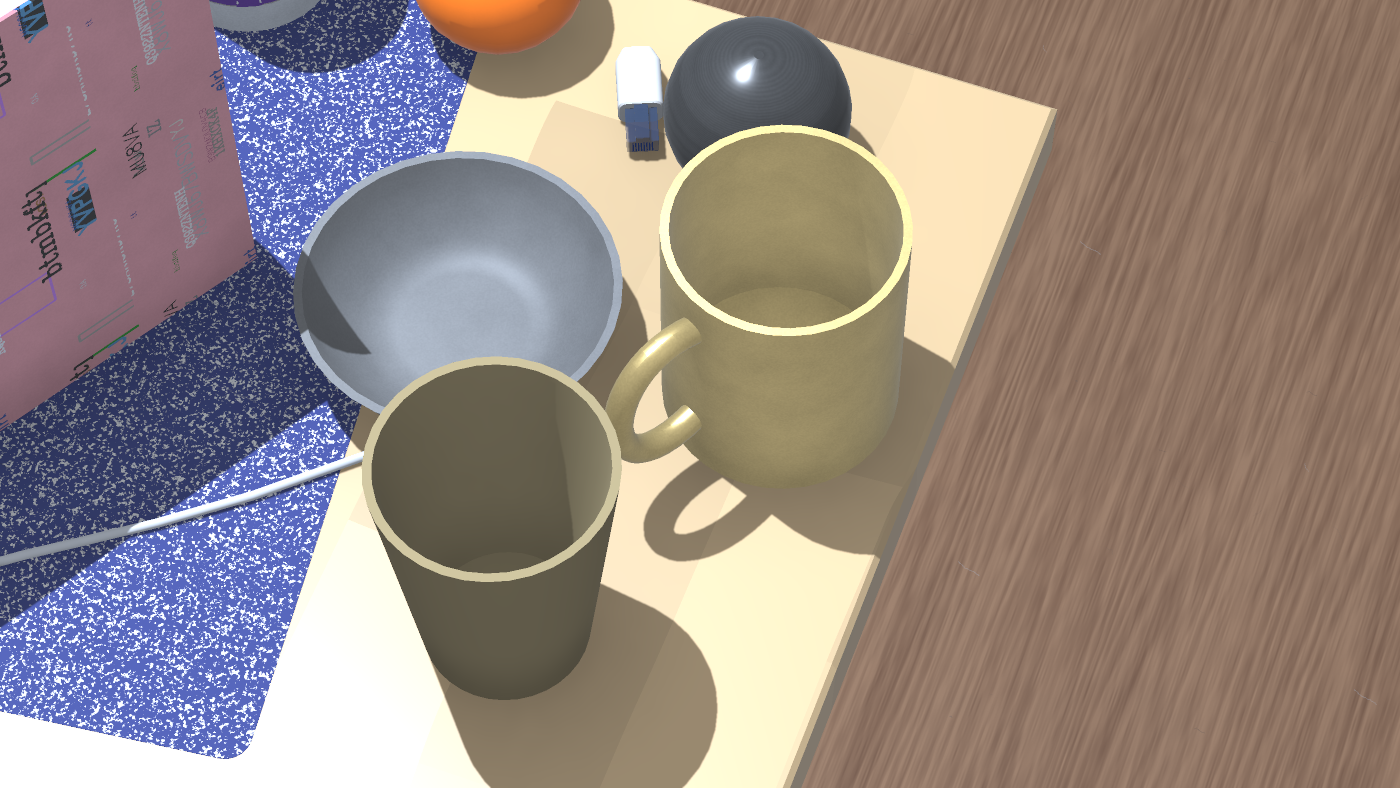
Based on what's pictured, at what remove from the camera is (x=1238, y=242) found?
2454 millimetres

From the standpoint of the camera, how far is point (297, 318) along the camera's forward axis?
49.79 inches

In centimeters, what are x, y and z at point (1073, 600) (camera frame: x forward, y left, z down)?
(231.5, -23.4, 12.9)

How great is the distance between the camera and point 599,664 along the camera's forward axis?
123.2cm

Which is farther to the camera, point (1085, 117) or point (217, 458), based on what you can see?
point (1085, 117)

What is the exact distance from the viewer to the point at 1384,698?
2.280 metres

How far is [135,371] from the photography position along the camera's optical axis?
1.291 meters

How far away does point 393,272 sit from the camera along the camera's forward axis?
130.5cm

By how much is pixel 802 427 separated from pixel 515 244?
0.459 feet

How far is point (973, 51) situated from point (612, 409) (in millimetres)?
1368

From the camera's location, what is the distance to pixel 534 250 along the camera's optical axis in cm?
130.5

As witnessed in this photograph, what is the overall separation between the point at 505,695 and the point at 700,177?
0.183 meters

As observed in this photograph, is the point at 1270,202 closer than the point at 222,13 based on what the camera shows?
No

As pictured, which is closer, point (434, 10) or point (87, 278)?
point (87, 278)

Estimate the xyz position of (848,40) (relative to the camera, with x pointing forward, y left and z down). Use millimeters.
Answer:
(2539, -102, -242)

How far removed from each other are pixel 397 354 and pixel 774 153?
157mm

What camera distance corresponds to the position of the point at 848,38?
99.99 inches
